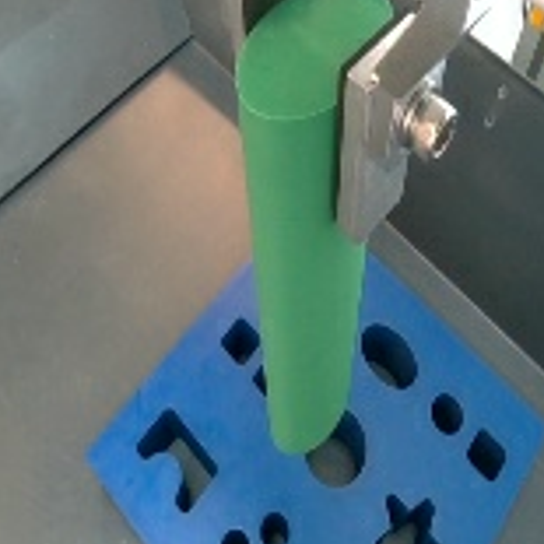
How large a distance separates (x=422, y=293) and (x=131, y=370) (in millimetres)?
252

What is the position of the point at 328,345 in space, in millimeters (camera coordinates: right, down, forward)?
(18, 18, 176)

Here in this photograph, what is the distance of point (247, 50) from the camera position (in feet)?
0.417

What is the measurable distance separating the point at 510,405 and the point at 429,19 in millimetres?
331

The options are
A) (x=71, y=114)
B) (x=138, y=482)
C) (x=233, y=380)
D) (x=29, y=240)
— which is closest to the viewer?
(x=138, y=482)

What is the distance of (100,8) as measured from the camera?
546 mm

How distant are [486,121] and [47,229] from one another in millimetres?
382

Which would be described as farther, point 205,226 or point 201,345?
point 205,226

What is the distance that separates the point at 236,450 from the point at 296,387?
19.5 cm

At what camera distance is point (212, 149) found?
0.538 metres

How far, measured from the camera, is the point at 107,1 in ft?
1.802

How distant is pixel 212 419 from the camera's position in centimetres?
38.2

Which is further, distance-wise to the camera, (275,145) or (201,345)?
(201,345)

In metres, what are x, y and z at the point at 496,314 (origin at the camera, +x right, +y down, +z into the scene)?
(0.193, 0.027, 0.463)

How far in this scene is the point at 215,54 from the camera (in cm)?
58.3

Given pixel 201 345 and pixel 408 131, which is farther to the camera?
pixel 201 345

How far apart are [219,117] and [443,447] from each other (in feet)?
1.066

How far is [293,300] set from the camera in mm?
158

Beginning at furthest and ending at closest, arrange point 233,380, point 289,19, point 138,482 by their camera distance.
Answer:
1. point 233,380
2. point 138,482
3. point 289,19

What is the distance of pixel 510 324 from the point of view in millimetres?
457

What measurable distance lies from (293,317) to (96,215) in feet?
1.262

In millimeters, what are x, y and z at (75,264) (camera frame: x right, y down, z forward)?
(-173, -5, 487)

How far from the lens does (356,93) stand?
11.0cm
